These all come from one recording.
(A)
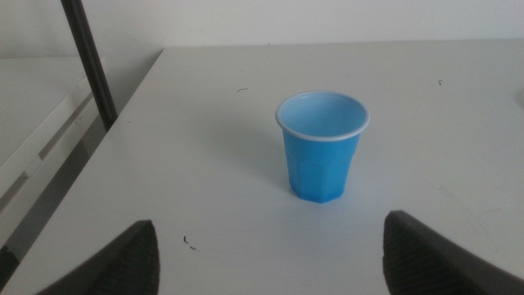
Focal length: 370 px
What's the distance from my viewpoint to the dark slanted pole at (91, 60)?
16.7 in.

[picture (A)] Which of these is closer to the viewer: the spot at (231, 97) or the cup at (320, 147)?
The cup at (320, 147).

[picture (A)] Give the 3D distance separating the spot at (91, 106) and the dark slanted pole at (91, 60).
5.5 in.

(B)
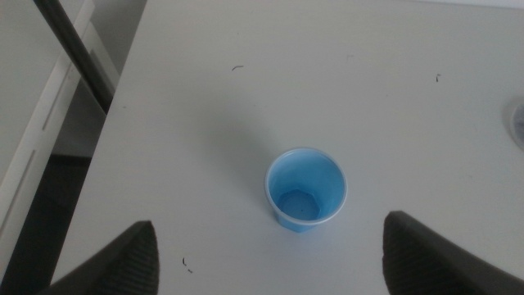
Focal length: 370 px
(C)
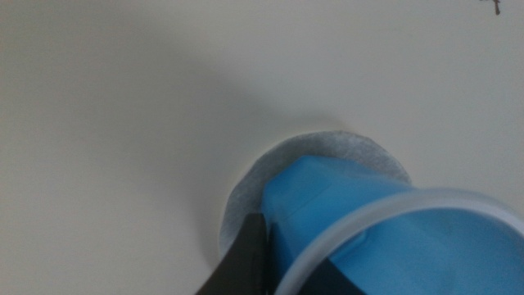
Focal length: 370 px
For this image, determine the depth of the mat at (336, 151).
7.0 in.

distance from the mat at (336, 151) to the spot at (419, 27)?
2.6 in.

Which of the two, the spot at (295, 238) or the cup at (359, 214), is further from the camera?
The cup at (359, 214).

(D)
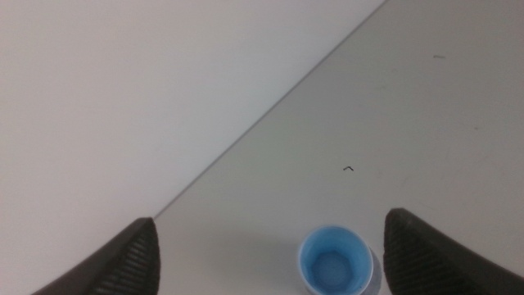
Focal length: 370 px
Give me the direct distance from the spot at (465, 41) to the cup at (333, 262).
15.6 in.

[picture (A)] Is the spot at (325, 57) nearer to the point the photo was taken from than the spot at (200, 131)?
No.

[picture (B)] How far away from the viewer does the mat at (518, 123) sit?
17.8 in.

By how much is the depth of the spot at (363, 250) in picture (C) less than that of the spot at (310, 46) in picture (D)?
14.6 in.

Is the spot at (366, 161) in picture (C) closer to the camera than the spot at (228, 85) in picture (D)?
Yes.

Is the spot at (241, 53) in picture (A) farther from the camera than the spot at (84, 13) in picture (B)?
Yes.

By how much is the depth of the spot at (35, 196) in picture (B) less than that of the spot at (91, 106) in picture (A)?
3.5 in.

